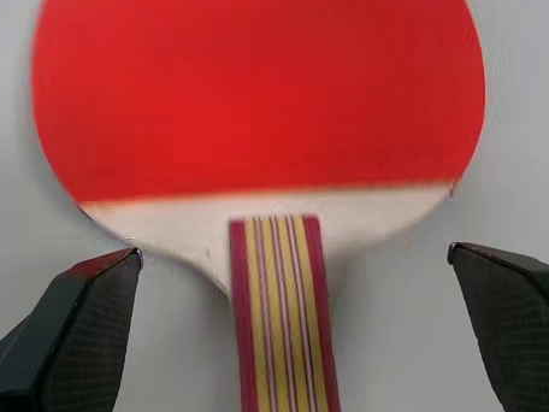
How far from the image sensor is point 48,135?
0.151m

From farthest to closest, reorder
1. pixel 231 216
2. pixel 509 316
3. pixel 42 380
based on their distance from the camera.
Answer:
pixel 231 216, pixel 509 316, pixel 42 380

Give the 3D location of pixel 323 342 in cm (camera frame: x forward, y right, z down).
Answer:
(11.1, 1.1, 3.2)

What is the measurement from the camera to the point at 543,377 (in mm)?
74

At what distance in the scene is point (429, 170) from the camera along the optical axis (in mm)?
151

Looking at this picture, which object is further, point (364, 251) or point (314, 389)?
point (364, 251)

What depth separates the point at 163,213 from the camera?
0.140 metres

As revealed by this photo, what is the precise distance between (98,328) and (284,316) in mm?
50

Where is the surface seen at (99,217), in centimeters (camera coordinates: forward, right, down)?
(14.3, -5.4, 0.4)

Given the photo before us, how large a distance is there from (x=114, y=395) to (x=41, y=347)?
0.087 feet

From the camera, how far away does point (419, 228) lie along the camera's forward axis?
0.512 feet

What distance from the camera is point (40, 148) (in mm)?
155

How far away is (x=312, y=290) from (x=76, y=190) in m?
0.081

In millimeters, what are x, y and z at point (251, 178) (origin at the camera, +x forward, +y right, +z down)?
(133, -7, -7)

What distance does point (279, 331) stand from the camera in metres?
0.112

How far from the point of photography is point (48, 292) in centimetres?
7.3

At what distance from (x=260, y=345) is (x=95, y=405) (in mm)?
46

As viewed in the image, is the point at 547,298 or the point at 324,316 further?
the point at 324,316

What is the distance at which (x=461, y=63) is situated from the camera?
0.165m

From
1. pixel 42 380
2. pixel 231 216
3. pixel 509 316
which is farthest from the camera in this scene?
pixel 231 216

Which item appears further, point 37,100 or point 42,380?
point 37,100

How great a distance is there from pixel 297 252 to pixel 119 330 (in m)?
0.051

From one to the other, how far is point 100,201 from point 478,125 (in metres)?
0.123
